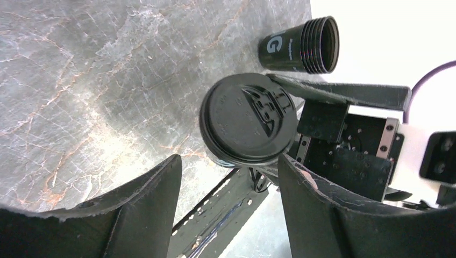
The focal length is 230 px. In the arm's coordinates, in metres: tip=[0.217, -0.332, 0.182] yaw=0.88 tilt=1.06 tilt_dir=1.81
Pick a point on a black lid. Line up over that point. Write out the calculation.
Black lid: pixel (247, 108)
Where the gripper would land: (120, 135)
Offset right in the image: about 0.051 m
Offset up in the image: about 0.031 m
Image right, in the arm's axes = (cos(yaw), sin(yaw)) = (cos(0.88), sin(0.88)) = (0.637, 0.771)
Image up, in the arm's axes = (-sin(yaw), cos(yaw)) = (-0.771, 0.637)
Move = offset right * image right + offset up * image up = 0.051 * (0.637, 0.771) + 0.031 * (-0.771, 0.637) = (0.009, 0.059) m
New position = tip + move = (0.217, -0.332) + (0.009, 0.059) = (0.226, -0.273) m
Length of the move = sqrt(0.009^2 + 0.059^2) = 0.060 m
Lined up already (within 0.02 m)? 0.060 >= 0.02, so no
